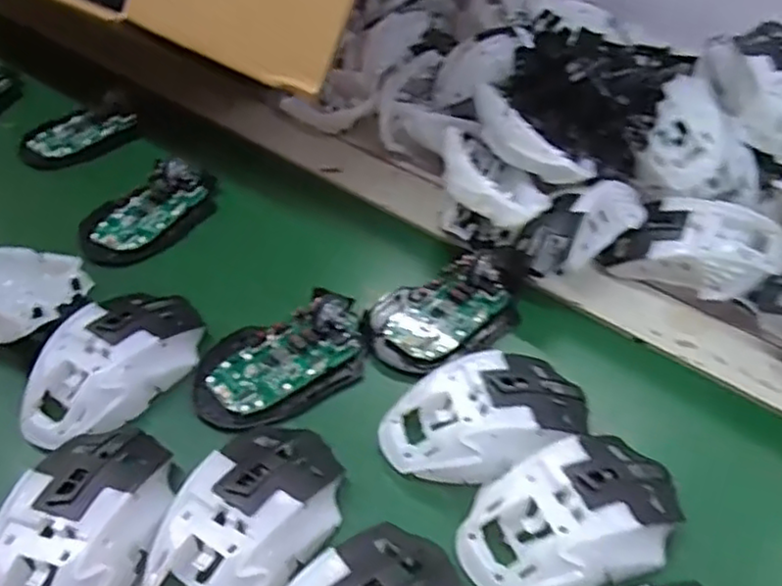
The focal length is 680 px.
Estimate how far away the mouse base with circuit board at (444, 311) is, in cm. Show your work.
Edge pixels: (368, 344), (527, 262)
Real size ≈ 11.5 cm
Apparent size = √((527 − 368)² + (344 − 262)²) = 179 px
Distance from the camera = focal length × real size / apparent size = 680 × 11.5 / 179 = 43.7 cm
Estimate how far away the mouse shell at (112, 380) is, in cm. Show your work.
Edge pixels: (23, 438), (185, 297)
Real size ≈ 12.2 cm
Apparent size = √((185 − 23)² + (438 − 297)²) = 215 px
Distance from the camera = focal length × real size / apparent size = 680 × 12.2 / 215 = 38.6 cm
